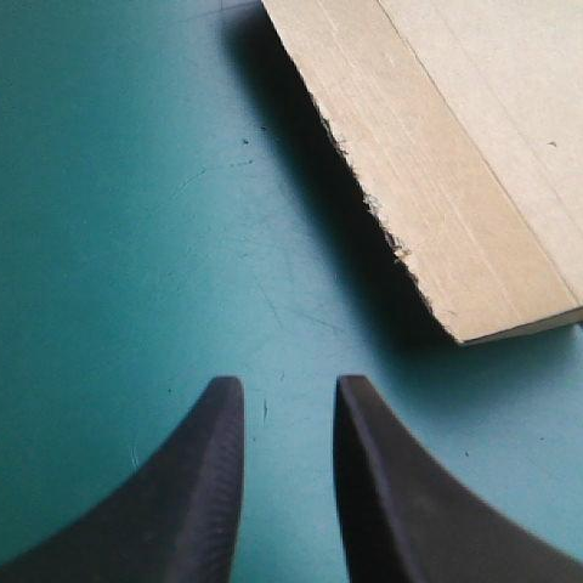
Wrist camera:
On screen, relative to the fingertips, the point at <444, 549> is lower.
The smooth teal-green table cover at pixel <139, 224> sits 18.8 centimetres from the gripper's fingertips.
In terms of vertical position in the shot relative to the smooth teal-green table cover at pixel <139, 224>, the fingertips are further down.
